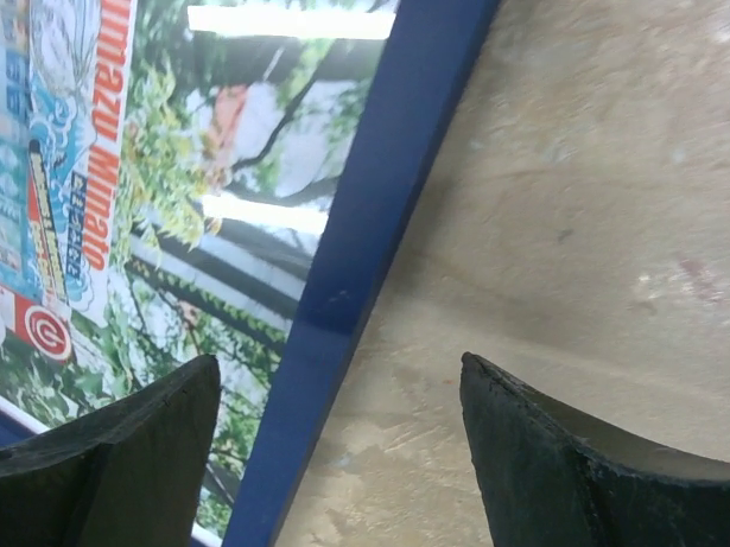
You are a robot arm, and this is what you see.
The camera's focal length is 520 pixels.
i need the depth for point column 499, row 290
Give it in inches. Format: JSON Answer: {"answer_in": 6.3}
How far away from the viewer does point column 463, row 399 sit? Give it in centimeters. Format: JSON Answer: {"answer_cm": 14.3}
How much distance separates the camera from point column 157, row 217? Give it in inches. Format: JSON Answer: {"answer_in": 7.3}
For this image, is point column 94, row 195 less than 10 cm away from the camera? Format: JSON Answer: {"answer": false}
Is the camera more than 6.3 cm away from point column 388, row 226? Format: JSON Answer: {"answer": true}
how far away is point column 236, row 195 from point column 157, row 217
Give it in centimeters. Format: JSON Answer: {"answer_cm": 3.8}
